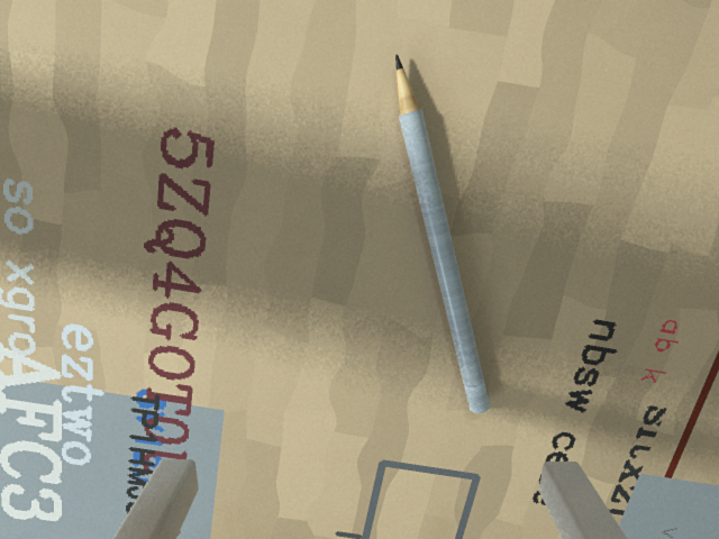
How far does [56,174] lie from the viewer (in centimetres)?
16.5

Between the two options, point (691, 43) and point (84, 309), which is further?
point (84, 309)

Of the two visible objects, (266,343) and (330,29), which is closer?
(330,29)

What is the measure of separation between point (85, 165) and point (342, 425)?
142 mm

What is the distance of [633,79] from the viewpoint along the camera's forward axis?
15.7cm

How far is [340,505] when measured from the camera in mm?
206

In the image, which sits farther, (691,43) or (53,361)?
(53,361)

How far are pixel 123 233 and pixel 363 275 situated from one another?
0.092 m

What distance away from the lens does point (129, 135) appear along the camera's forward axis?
0.162 m

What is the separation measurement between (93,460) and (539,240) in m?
0.210

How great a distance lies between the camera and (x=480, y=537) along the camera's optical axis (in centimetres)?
21.1

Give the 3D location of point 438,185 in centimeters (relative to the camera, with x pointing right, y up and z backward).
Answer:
(2.8, 3.0, -16.1)

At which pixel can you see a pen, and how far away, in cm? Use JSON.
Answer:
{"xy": [440, 241], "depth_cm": 16.4}

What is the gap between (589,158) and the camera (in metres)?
0.164

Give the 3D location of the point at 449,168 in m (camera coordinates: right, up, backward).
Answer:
(0.033, 0.037, -0.165)

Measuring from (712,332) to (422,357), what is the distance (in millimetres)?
117

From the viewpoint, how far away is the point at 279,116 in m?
0.160

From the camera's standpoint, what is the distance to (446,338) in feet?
0.602
